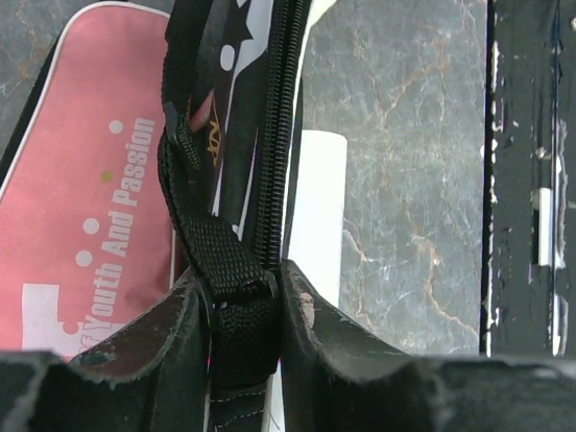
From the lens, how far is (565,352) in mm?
424

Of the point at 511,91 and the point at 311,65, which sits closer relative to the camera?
the point at 311,65

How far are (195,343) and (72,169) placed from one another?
271 mm

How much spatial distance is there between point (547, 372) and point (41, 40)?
0.421 m

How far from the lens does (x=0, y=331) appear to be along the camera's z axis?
0.305 meters

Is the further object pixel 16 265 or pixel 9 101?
pixel 9 101

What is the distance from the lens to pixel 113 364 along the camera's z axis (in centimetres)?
6.8

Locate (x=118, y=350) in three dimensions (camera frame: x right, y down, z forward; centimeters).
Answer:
(-2.9, 2.3, 7.6)

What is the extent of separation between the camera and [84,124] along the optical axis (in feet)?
1.068

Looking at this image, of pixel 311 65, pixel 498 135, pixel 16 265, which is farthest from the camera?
pixel 498 135

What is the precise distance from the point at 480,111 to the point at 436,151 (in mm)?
57

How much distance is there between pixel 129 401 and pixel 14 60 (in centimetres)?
39.8

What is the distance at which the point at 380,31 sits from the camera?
40.9cm

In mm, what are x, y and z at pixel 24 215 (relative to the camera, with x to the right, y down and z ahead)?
(-191, 0, 310)

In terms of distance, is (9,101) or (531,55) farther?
(531,55)

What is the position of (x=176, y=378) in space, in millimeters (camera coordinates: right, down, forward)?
(-18, 27, 73)

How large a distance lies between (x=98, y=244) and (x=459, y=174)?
0.313 metres

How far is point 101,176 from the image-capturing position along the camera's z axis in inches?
12.85

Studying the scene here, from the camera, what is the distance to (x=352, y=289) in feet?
1.296

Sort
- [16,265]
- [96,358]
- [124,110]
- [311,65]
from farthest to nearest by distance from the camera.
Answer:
1. [311,65]
2. [124,110]
3. [16,265]
4. [96,358]

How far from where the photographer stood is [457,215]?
1.362 feet

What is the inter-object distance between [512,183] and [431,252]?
0.100 meters

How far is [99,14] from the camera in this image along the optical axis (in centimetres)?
32.9
